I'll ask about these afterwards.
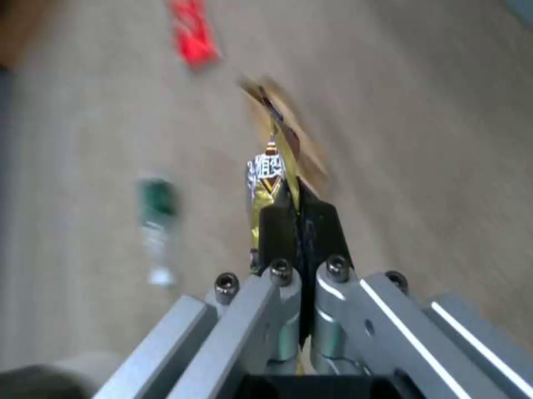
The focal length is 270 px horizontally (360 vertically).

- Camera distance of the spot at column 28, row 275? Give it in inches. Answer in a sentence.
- The range from the camera to the spot at column 28, row 275 is 29.3 inches.
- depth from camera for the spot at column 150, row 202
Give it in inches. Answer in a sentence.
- In camera coordinates, the spot at column 150, row 202 has a depth of 19.4 inches.
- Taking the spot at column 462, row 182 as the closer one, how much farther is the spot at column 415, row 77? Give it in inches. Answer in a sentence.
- The camera's distance to the spot at column 415, row 77 is greater than its distance to the spot at column 462, row 182 by 2.0 inches.
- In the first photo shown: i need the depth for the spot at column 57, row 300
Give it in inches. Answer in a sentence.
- Relative to the camera, the spot at column 57, row 300 sits at a depth of 25.9 inches.
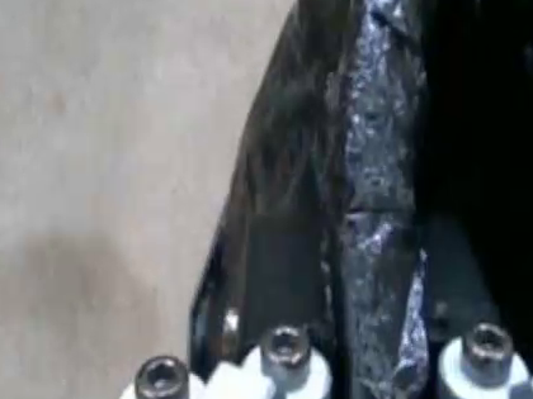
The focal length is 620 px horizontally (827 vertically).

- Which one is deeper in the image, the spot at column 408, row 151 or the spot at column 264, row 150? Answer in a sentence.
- Of the spot at column 264, row 150 and the spot at column 408, row 151, the more distant from the viewpoint is the spot at column 264, row 150.
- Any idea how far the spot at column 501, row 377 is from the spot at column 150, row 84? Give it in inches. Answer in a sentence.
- A straight line from the spot at column 501, row 377 to the spot at column 150, row 84 would be 15.9 inches long.
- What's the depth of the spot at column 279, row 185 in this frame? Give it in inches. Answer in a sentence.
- The distance between the camera and the spot at column 279, row 185 comes out to 5.0 inches.
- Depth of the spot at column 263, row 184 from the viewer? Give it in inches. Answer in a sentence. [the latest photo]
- The z-distance from the camera to the spot at column 263, row 184 is 5.2 inches.
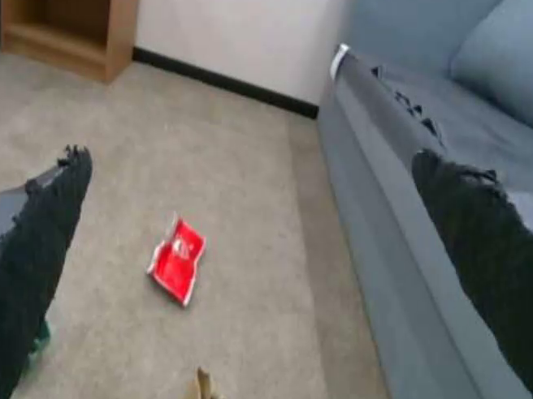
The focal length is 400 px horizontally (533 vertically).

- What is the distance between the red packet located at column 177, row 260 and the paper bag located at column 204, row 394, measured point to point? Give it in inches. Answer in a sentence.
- The Euclidean distance from the red packet located at column 177, row 260 to the paper bag located at column 204, row 394 measures 9.9 inches.
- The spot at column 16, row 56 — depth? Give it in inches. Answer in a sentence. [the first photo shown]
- The distance from the camera to the spot at column 16, row 56 is 43.6 inches.
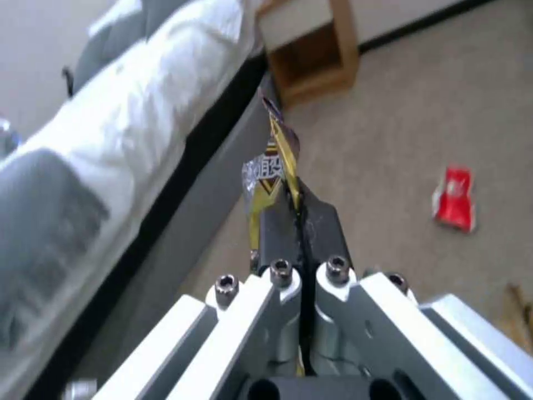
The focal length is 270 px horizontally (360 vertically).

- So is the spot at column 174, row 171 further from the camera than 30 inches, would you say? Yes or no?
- Yes.
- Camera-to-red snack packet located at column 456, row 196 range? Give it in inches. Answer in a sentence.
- In this image, the depth of the red snack packet located at column 456, row 196 is roughly 26.9 inches.
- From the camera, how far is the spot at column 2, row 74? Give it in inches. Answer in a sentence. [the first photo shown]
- Seen from the camera, the spot at column 2, row 74 lies at a depth of 43.9 inches.
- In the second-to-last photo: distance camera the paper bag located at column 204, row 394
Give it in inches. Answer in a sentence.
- The distance from the camera to the paper bag located at column 204, row 394 is 20.0 inches.
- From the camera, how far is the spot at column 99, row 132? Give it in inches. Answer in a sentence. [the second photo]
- The depth at the spot at column 99, row 132 is 17.5 inches.
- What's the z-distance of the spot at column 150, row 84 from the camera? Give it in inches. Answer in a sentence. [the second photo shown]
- In camera coordinates, the spot at column 150, row 84 has a depth of 18.3 inches.
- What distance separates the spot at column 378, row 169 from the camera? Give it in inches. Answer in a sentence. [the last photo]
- The depth of the spot at column 378, row 169 is 36.7 inches.
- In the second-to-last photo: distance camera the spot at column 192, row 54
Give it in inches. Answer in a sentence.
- The spot at column 192, row 54 is at a depth of 64.4 inches.
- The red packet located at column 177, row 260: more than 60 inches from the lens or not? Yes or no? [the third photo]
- No.
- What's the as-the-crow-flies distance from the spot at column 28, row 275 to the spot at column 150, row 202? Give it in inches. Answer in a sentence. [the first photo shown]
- The distance of the spot at column 28, row 275 from the spot at column 150, row 202 is about 21.1 inches.
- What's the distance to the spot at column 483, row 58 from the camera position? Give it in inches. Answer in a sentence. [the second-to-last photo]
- The camera sees the spot at column 483, row 58 at a depth of 50.9 inches.
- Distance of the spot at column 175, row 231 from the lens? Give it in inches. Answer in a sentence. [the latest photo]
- From where the picture was taken, the spot at column 175, row 231 is about 39.8 inches away.
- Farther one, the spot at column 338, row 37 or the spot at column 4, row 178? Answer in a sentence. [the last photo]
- Depth comparison of the spot at column 338, row 37 and the spot at column 4, row 178: the farther is the spot at column 338, row 37.
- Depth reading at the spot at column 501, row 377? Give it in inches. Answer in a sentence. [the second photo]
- Looking through the camera, the spot at column 501, row 377 is about 3.5 inches away.
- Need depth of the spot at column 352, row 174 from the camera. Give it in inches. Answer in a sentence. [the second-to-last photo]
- The camera is separated from the spot at column 352, row 174 by 41.3 inches.
